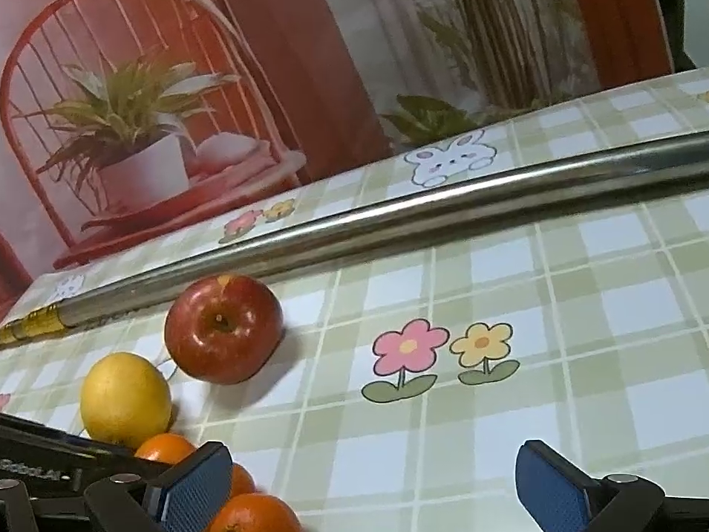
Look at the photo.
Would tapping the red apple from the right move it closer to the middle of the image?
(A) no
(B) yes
A

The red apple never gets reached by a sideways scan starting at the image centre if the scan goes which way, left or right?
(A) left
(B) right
B

